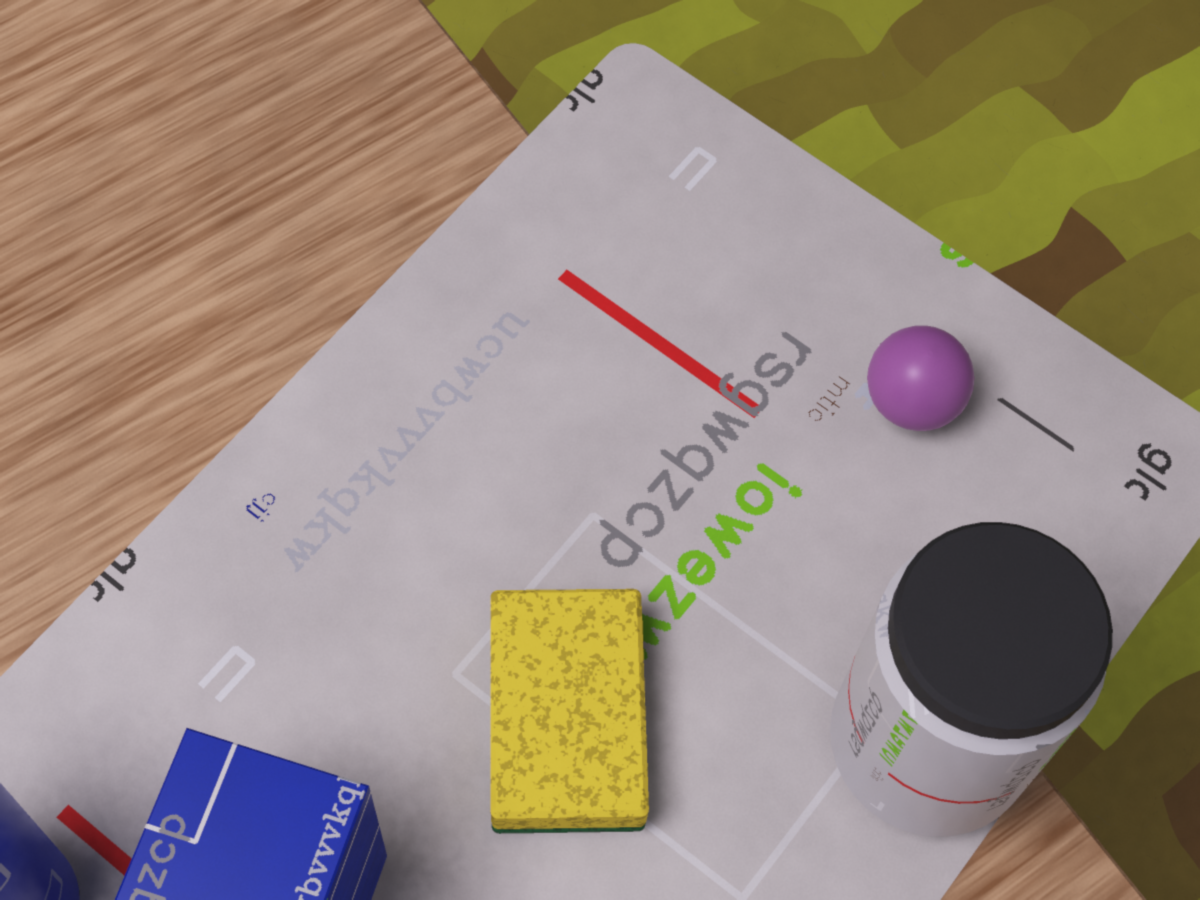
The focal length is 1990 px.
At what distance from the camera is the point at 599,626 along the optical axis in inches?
29.65

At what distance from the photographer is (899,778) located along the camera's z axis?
2.294 ft

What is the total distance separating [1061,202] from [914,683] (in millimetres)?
1107

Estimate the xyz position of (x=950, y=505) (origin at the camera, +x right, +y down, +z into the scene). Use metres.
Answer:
(0.142, 0.022, 0.807)

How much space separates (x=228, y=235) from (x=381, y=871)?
0.928ft

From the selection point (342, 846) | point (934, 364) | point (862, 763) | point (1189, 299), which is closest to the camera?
point (342, 846)

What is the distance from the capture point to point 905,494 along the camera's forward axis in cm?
80.8

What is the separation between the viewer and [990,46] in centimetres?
173.7

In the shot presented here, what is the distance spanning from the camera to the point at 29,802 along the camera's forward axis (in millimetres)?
742

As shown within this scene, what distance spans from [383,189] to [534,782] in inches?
10.98

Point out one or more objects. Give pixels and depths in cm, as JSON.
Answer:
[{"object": "jar", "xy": [970, 677], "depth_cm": 63.6}]

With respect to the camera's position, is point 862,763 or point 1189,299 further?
point 1189,299

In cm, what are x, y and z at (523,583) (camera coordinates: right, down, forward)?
(-3.0, 5.3, 78.6)

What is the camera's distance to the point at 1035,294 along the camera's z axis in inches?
64.28

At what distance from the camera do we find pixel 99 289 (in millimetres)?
836

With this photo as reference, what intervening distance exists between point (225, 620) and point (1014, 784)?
0.305 meters

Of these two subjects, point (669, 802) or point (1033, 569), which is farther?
point (669, 802)

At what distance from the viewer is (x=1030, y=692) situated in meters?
0.634
